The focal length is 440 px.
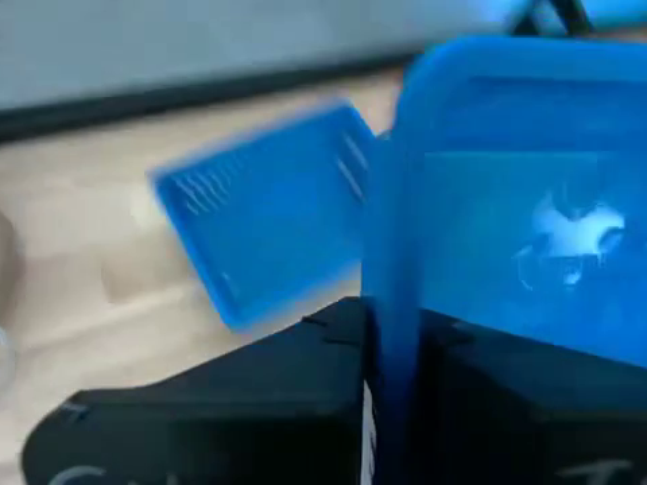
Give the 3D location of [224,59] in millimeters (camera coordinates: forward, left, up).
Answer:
(395, 90, 166)

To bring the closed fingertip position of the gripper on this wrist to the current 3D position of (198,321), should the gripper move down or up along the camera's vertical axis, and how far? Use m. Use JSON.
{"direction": "down", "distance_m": 0.037}

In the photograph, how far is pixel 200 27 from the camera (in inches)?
16.15

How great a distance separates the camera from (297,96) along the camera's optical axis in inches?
15.98

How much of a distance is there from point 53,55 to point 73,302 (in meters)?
0.22

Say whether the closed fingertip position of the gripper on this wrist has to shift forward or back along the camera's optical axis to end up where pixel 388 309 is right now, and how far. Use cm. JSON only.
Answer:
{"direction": "back", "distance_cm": 3.6}

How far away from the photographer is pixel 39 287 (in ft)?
0.98

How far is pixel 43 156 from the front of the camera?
1.108ft

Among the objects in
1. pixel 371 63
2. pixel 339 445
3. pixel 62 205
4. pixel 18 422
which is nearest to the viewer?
pixel 339 445

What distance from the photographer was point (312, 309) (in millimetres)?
330

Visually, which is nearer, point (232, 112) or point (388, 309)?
point (388, 309)

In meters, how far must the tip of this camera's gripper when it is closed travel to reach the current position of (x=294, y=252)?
0.24

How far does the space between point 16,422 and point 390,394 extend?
293 mm

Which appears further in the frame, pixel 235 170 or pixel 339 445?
pixel 235 170

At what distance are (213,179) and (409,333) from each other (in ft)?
0.98

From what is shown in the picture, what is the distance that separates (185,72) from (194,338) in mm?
234

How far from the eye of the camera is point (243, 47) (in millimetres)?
406

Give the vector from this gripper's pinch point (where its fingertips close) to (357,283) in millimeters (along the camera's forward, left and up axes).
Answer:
(232, -17, -12)

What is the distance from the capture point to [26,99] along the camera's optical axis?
0.35 m

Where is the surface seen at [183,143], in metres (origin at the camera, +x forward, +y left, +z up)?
(0.365, 0.117, 0.083)

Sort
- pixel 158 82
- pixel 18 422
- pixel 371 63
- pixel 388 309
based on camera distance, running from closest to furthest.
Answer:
pixel 388 309 → pixel 18 422 → pixel 158 82 → pixel 371 63

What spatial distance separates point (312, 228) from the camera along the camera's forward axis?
35.4cm

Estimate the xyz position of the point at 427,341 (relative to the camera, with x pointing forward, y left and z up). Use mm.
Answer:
(73, -17, -17)

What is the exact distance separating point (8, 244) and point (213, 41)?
0.25 metres

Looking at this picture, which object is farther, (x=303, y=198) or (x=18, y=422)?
(x=303, y=198)

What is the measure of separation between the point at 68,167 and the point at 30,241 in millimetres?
65

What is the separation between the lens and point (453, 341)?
0.07 metres
